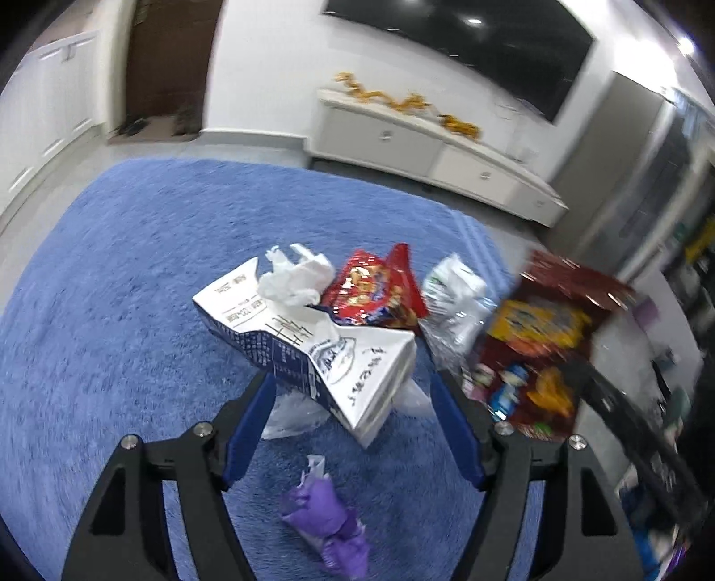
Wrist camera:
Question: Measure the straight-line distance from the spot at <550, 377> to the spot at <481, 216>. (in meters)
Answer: Somewhere around 1.710 m.

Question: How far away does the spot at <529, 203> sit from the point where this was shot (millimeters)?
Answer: It's 1484 mm away.

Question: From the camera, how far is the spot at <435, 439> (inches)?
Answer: 7.0 in, roughly.

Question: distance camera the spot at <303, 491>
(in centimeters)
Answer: Its depth is about 11.1 cm.

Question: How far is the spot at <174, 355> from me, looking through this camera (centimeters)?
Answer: Maybe 15.9 cm.

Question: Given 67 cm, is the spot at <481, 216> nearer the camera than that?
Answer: no

